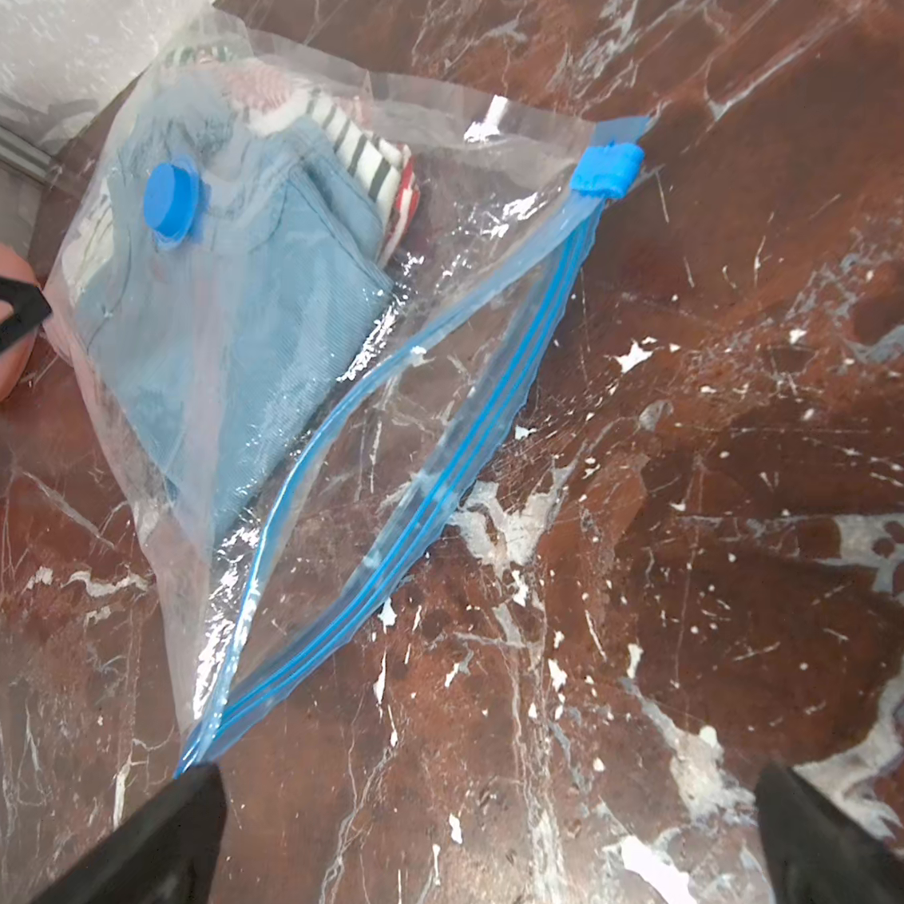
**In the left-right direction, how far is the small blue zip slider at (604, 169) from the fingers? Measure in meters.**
0.043 m right

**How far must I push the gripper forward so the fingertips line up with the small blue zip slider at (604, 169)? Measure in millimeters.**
approx. 160 mm

